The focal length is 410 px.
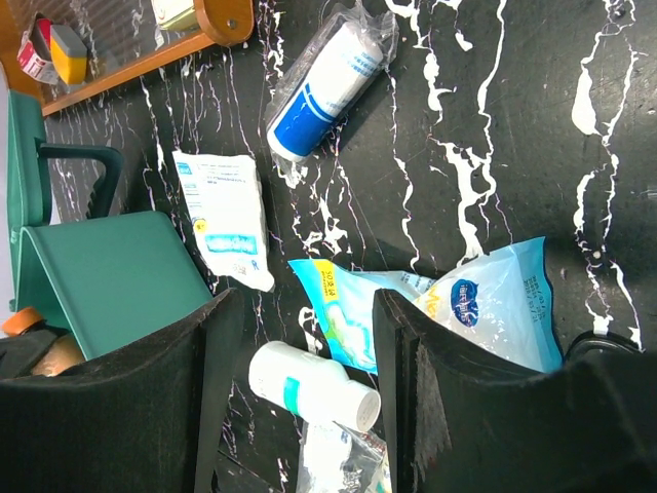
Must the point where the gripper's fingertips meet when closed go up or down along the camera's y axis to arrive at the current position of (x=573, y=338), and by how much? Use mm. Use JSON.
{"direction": "down", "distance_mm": 26}

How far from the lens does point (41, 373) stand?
0.336m

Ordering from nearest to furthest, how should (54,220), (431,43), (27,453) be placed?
1. (27,453)
2. (431,43)
3. (54,220)

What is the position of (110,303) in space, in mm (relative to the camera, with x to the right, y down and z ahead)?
(-182, 44, 333)

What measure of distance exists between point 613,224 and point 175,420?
7.23 inches

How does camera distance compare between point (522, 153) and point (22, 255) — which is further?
point (22, 255)

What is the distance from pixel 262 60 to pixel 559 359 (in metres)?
0.262

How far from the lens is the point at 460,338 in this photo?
0.095 meters

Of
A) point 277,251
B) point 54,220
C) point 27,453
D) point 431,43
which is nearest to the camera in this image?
point 27,453

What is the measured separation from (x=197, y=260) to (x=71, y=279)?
11.3 centimetres

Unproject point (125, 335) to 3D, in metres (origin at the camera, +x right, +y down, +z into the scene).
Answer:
(-0.166, 0.069, 0.328)

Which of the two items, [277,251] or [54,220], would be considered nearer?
[277,251]

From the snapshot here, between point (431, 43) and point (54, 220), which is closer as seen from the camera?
point (431, 43)

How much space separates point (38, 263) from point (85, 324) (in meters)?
0.129

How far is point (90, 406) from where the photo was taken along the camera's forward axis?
1.95 inches

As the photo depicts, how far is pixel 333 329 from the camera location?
284mm

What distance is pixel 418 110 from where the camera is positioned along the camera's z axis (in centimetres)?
21.7

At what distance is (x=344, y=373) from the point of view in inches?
11.21

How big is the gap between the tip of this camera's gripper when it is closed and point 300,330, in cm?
18.4

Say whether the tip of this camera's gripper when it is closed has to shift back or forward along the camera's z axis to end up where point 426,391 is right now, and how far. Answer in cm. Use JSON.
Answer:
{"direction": "back", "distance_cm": 7.3}

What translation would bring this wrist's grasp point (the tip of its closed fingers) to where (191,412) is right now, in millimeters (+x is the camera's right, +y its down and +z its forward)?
(-22, 19, -61)

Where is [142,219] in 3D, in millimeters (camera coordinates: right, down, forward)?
(-183, -30, 394)

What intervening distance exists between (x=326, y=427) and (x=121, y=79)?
0.356 metres

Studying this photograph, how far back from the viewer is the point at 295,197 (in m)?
0.294

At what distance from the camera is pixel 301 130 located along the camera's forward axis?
9.43 inches

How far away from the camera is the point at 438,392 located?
0.069 metres

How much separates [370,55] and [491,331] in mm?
150
